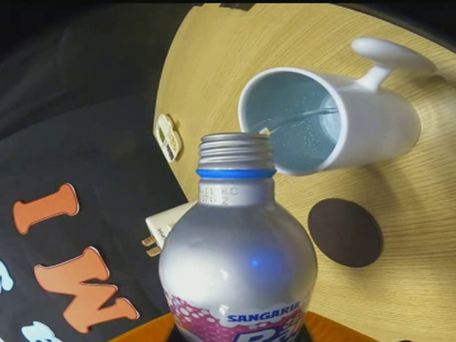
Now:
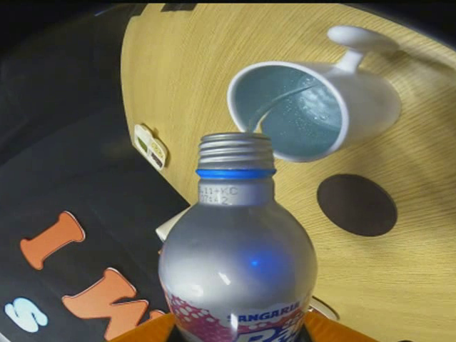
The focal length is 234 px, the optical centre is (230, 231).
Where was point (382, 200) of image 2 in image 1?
[372, 232]
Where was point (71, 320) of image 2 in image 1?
[35, 291]
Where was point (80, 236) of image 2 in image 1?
[74, 210]
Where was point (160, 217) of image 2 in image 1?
[155, 208]
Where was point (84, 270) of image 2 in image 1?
[66, 243]
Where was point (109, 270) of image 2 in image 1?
[89, 249]
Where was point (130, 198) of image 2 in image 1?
[133, 184]
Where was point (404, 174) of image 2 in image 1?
[400, 209]
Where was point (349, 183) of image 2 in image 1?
[342, 210]
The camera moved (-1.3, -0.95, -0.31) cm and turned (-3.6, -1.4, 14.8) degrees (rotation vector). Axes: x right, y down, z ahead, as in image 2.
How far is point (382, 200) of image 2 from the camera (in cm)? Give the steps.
In image 1: (372, 232)
Lens distortion: too large to triangulate
Depth by eye ~ 17.2 cm
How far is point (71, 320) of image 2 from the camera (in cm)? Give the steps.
In image 1: (35, 291)
Lens distortion: too large to triangulate
Depth by eye ~ 51.4 cm
